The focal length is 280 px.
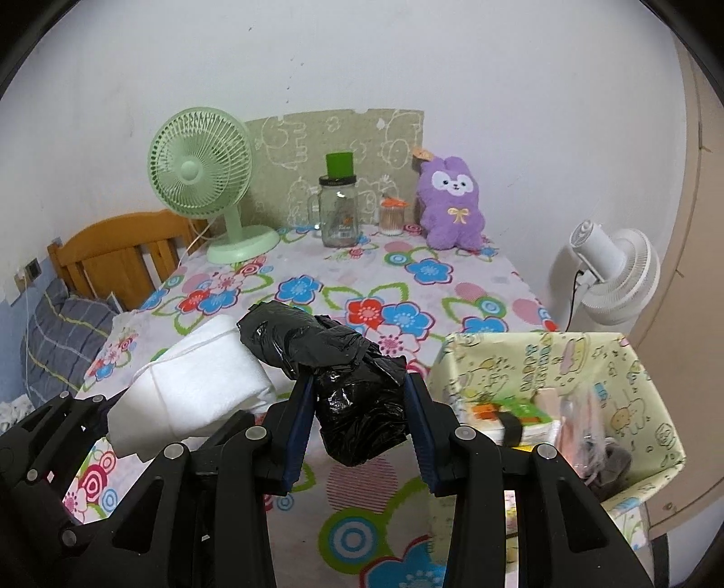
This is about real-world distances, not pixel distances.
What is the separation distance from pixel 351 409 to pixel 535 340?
0.16 m

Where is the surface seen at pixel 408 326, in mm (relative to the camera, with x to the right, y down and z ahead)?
(62, 20, 352)

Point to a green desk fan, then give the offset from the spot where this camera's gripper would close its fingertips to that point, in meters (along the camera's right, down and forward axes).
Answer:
(204, 181), offset (-0.265, -0.255, 0.255)

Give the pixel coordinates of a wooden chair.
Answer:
(118,253)

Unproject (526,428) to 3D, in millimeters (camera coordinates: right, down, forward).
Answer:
(125, 89, 168)

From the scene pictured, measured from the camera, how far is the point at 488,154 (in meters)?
0.54

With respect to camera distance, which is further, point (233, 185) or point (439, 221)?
point (439, 221)

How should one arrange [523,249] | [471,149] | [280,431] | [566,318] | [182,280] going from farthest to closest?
[566,318] → [523,249] → [471,149] → [182,280] → [280,431]

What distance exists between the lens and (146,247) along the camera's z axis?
0.68 m

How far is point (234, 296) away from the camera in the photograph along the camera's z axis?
0.42m

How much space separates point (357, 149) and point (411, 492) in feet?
2.06

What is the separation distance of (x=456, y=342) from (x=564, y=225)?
72.4cm

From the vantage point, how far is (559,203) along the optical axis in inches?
22.83

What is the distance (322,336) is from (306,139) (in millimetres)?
584

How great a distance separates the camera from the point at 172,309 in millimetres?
402

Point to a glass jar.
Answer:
(340,213)

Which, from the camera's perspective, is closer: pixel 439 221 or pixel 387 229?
pixel 439 221

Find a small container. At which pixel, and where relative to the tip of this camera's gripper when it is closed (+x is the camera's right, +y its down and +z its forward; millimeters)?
[392,217], offset (67, -233, 438)

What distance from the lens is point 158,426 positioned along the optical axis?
8.7 cm

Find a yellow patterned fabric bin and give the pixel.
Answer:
(634, 362)

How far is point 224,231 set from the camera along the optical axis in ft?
2.19

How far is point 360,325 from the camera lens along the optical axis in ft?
1.17

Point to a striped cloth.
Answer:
(59, 335)
